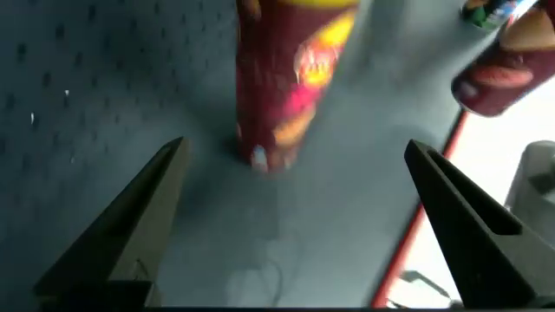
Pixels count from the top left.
The 3D distance between point (209, 15) and point (310, 239) comes to 25.0 centimeters.
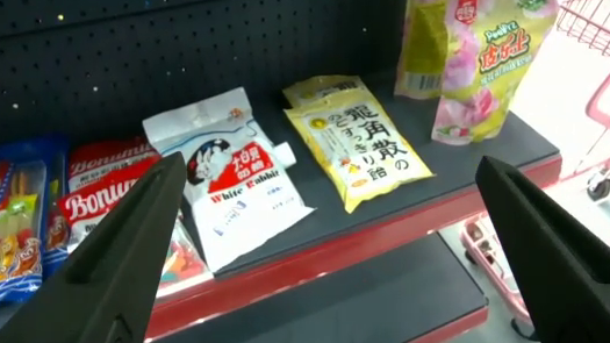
The 3D distance between point (200, 23) and point (138, 100) comes to 14.2 centimeters.
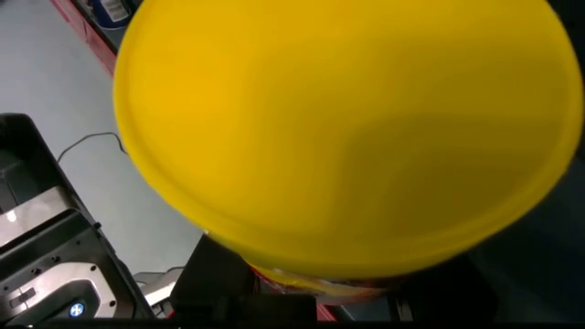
The 3D distance between point (508, 296) and point (46, 78) comes to 209.8 centimeters.
